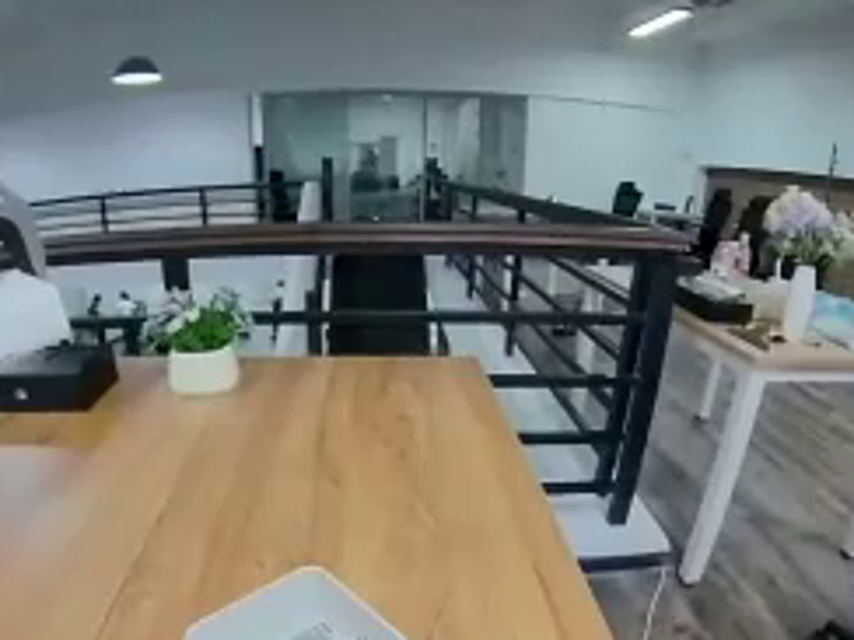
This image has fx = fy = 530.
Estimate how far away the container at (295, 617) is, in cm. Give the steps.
Real size ~ 13.3 cm
Edge pixels: (188, 630), (361, 602)
Size in the image = sqrt((361 - 188)**2 + (630 - 602)**2) = 175 px
Distance = focal length * real size / size in the image = 530 * 13.3 / 175 = 40.3 cm
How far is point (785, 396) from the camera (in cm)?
273.8
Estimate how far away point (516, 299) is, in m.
2.777
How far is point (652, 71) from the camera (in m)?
5.305
